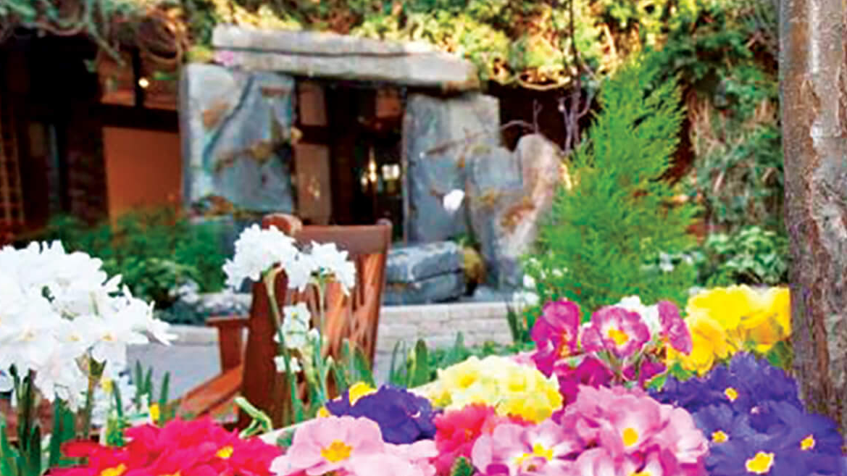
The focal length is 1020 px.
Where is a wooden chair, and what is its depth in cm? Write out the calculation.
Pixel: (259, 324)
Edges: (185, 416), (390, 228)
Apparent span = sqrt((390 - 185)^2 + (416 - 228)^2) = 278 px
Real span ≈ 93.1 cm
Distance = focal length * real span / apparent span = 1020 * 93.1 / 278 = 341.6 cm
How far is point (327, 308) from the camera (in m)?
3.200
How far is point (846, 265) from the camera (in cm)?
173.5
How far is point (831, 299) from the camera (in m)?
1.751
